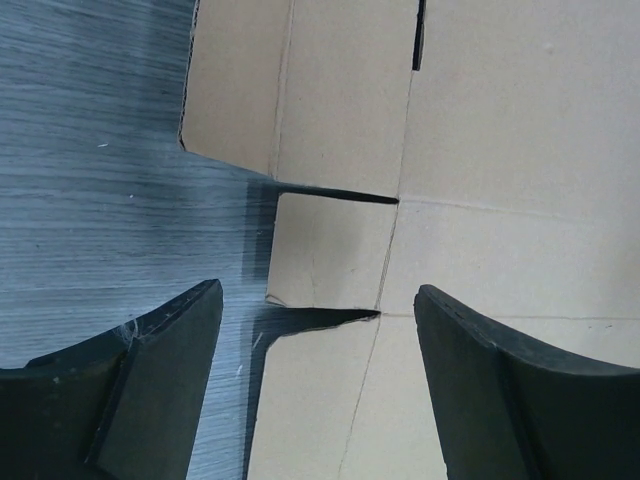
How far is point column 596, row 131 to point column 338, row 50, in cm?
16.8
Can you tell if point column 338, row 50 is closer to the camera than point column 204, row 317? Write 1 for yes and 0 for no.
0
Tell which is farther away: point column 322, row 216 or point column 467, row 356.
point column 322, row 216
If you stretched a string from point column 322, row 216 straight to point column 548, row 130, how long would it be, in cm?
14.1
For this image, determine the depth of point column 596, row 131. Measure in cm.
22.8
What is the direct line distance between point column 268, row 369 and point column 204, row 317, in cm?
8.4
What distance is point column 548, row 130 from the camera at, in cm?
21.6
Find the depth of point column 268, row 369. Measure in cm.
20.1
